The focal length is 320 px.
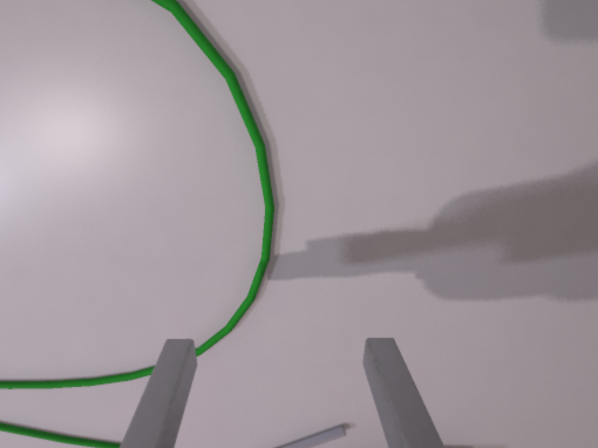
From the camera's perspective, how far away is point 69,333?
0.582 ft

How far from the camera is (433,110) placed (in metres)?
0.139

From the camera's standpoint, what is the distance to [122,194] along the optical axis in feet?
0.471

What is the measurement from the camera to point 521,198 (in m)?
0.159

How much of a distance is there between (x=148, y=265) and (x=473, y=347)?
0.194 m

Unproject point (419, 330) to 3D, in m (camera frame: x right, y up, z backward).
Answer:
(0.068, -0.061, -0.191)

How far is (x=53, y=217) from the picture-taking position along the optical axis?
0.146 meters

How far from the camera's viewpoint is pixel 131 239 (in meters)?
0.154

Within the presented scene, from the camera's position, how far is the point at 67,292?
16.5cm

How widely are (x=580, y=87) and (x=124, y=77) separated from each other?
187 millimetres

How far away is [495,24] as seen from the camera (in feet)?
0.415

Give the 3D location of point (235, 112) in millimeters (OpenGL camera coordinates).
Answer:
(-28, 48, -132)

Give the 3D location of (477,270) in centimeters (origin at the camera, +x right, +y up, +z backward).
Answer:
(9.2, -2.4, -17.6)

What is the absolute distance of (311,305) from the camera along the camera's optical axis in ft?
0.588
